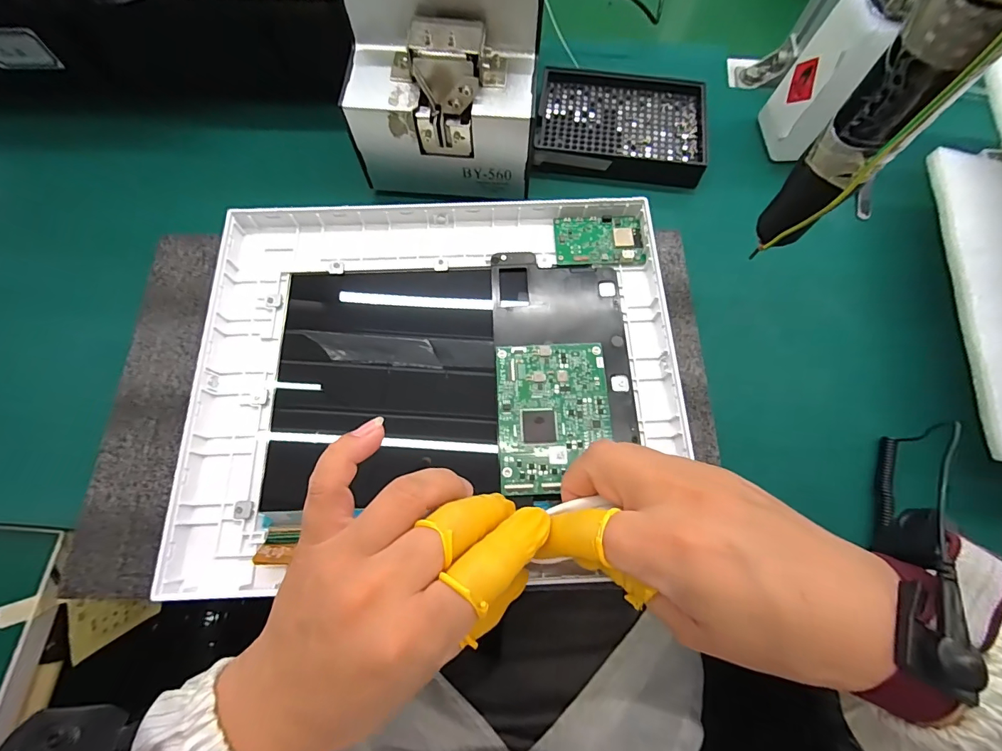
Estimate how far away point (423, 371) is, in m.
0.269
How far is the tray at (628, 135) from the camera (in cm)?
35.4
